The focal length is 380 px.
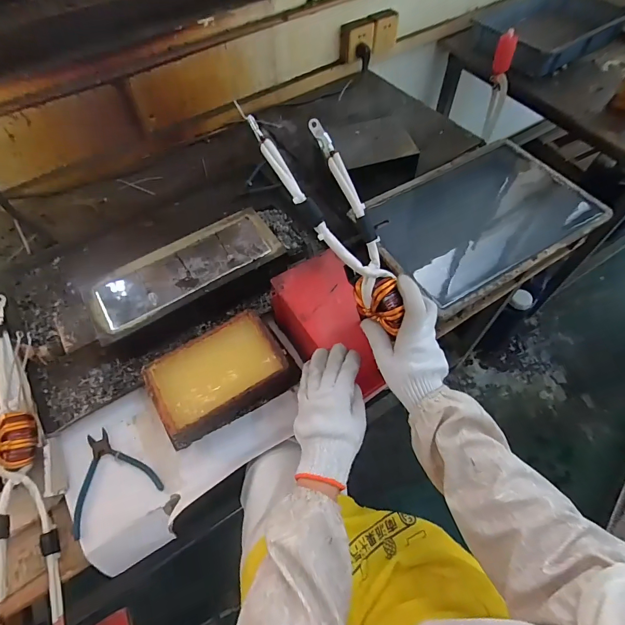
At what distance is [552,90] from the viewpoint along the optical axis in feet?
3.791

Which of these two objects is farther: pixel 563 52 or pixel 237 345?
pixel 563 52

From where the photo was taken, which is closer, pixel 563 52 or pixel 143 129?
pixel 143 129

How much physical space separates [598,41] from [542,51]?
309 millimetres

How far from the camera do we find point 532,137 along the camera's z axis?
2.269 m

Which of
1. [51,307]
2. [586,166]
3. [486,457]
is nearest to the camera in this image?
[486,457]

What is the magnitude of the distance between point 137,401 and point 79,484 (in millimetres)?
140

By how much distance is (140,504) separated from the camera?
0.550 metres

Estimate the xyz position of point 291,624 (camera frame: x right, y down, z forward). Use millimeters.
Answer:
(-18, 273, 333)

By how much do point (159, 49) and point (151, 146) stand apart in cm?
22.8

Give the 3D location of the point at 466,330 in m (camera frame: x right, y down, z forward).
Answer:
(0.531, 0.064, 1.310)

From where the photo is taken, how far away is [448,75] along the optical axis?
140.4 cm

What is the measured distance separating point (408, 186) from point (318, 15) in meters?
0.609

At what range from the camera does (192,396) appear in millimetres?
572

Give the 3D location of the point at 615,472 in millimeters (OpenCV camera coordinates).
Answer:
(967, 511, 1212)

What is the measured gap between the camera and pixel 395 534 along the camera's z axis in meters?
0.536

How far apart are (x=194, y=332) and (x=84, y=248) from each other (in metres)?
0.351

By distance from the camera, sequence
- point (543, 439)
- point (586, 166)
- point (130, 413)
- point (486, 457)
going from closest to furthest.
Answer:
point (486, 457) < point (130, 413) < point (543, 439) < point (586, 166)

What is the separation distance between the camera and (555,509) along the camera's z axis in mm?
353

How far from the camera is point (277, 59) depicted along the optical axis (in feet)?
3.437

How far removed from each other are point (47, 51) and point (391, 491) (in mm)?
1346

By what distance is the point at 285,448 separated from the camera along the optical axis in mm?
546

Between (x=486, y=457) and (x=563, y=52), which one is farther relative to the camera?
(x=563, y=52)
